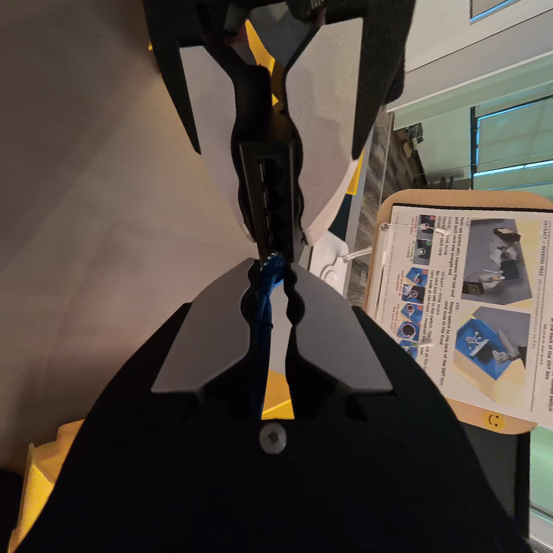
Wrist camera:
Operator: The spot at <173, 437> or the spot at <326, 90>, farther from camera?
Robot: spot at <326, 90>
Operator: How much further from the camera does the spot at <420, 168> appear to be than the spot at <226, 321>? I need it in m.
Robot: 4.352
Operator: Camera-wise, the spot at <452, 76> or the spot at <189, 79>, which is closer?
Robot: spot at <189, 79>
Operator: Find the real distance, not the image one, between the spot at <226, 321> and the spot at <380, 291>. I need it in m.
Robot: 0.344
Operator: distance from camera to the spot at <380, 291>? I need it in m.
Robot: 0.375
